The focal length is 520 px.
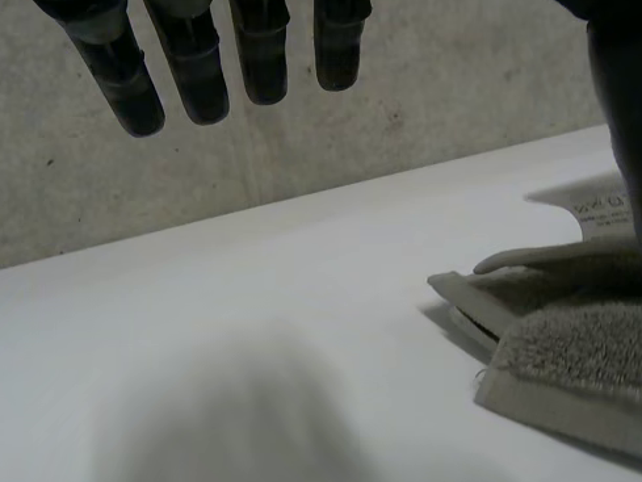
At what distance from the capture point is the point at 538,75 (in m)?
0.785

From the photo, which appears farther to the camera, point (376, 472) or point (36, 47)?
point (36, 47)

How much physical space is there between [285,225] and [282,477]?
37.6 centimetres

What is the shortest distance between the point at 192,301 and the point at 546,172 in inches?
17.74

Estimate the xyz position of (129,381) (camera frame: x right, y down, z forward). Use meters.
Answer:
(-0.108, 0.079, 0.295)

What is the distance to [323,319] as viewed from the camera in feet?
1.085

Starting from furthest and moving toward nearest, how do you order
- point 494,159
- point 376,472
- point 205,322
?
point 494,159 → point 205,322 → point 376,472

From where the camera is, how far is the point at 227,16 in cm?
60.8

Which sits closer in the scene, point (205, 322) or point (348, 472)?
point (348, 472)

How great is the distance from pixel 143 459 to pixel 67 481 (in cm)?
3.1

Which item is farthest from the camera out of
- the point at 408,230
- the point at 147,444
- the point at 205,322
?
the point at 408,230

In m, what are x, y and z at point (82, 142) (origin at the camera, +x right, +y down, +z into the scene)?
(-0.258, -0.106, 0.585)

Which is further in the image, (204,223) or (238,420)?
(204,223)

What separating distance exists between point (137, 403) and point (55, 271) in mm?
321

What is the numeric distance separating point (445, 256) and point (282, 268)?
0.133 meters

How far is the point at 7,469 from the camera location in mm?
235

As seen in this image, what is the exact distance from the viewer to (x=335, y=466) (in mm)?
205

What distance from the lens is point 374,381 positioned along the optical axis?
256mm

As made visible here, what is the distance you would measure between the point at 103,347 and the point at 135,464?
0.135 meters

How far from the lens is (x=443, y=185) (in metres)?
0.623

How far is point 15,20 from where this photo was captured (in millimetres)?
542

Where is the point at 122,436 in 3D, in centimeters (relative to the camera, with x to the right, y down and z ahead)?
(-9.4, 9.3, 24.7)

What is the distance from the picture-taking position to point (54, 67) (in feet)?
1.845
